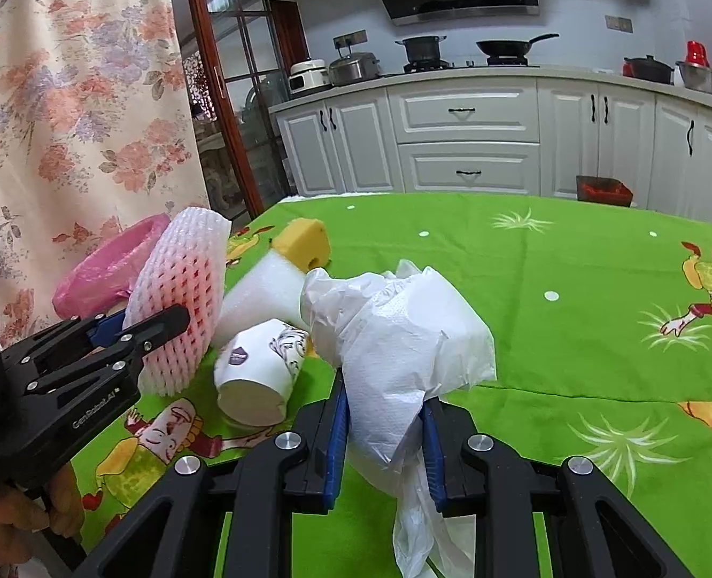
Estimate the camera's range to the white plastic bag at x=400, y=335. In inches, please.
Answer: As far as I can tell, the white plastic bag at x=400, y=335 is 4.0 inches from the camera.
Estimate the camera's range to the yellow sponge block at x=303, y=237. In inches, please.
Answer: As far as I can tell, the yellow sponge block at x=303, y=237 is 11.8 inches from the camera.
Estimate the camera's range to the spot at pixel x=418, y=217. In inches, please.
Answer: As far as I can tell, the spot at pixel x=418, y=217 is 15.1 inches from the camera.
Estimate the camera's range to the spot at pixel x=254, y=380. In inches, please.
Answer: As far as I can tell, the spot at pixel x=254, y=380 is 6.7 inches from the camera.
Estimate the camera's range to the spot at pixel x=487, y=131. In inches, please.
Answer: As far as I can tell, the spot at pixel x=487, y=131 is 53.2 inches from the camera.
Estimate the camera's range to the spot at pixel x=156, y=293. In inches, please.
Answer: As far as I can tell, the spot at pixel x=156, y=293 is 6.8 inches from the camera.
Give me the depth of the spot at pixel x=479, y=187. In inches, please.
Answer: The spot at pixel x=479, y=187 appears at a camera distance of 60.8 inches.
